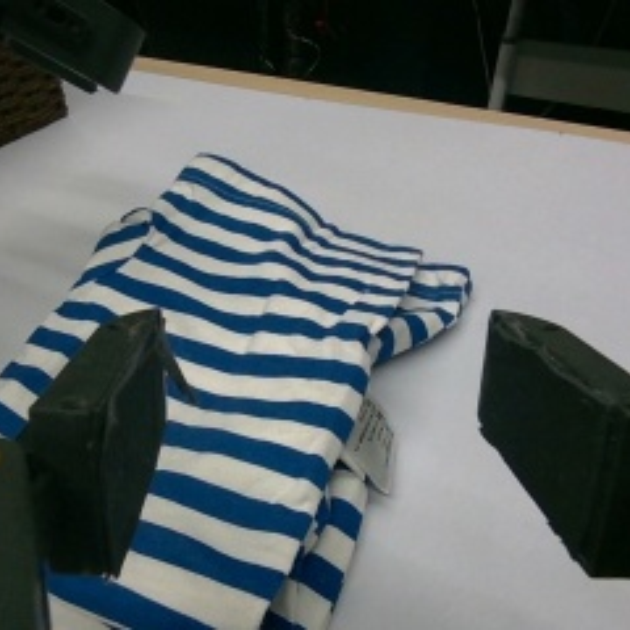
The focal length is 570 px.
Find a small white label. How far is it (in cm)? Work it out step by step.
Location: (371, 442)
Opposite edges: (367, 397), (367, 479)
Size in pixels = 479 - 397 = 82 px
Physical size ≈ 2.7 cm
Depth = focal length · physical size / size in pixels = 570 · 2.7 / 82 = 18.8 cm
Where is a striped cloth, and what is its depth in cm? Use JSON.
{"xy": [271, 342], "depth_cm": 21.2}
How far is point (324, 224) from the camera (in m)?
0.290
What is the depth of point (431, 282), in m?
0.259
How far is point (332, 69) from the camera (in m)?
1.991
